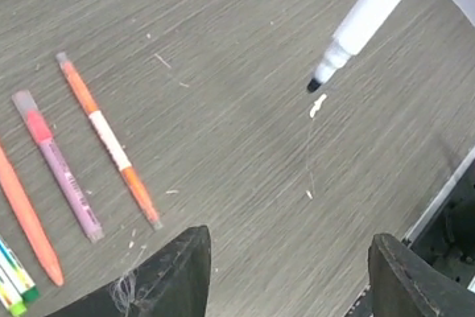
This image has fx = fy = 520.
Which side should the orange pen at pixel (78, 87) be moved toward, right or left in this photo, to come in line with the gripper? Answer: Right
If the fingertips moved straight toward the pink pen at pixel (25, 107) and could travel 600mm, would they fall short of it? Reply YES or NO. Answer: NO
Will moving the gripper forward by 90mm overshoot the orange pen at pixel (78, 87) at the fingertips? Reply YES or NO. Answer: NO
